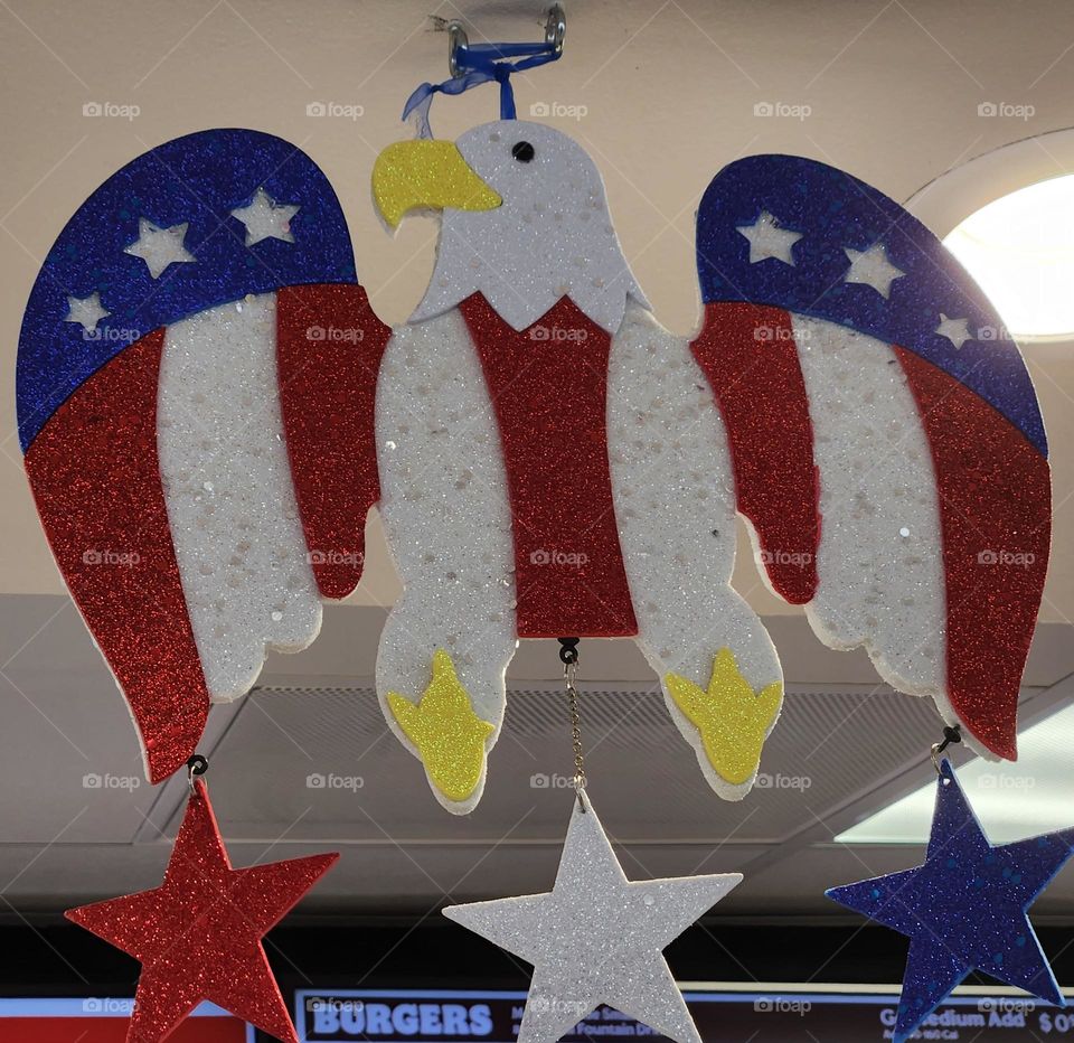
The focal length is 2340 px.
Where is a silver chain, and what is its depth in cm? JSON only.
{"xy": [575, 726], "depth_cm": 86.7}
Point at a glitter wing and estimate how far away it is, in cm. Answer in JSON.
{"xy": [200, 421], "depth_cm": 83.9}
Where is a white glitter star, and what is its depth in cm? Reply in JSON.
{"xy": [266, 218], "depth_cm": 84.9}
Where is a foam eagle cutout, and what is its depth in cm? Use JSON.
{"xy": [527, 442], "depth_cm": 85.6}
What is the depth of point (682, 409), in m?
0.87
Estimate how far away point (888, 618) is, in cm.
86.3
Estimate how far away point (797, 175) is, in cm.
87.6
